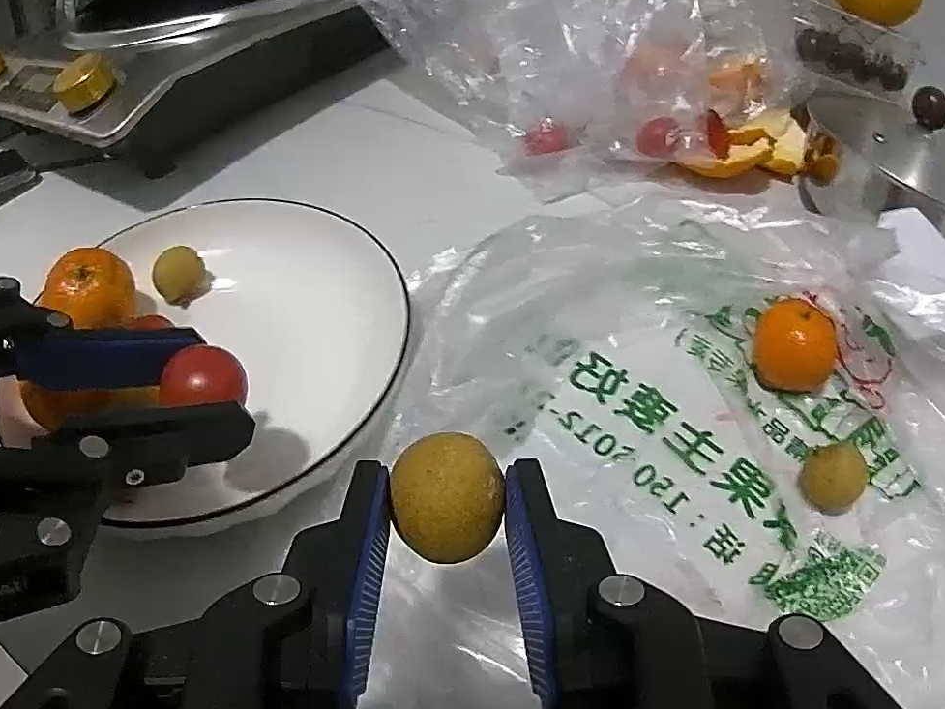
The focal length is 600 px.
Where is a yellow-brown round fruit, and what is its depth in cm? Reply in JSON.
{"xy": [447, 498], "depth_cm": 11.0}
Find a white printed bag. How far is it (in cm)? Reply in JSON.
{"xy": [648, 424], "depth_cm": 22.2}
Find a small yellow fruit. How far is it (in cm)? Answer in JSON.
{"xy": [834, 477], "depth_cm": 17.7}
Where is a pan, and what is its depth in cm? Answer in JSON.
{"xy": [184, 8], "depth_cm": 38.4}
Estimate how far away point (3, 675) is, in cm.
13.3
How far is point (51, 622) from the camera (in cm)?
15.3
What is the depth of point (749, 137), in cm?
35.9
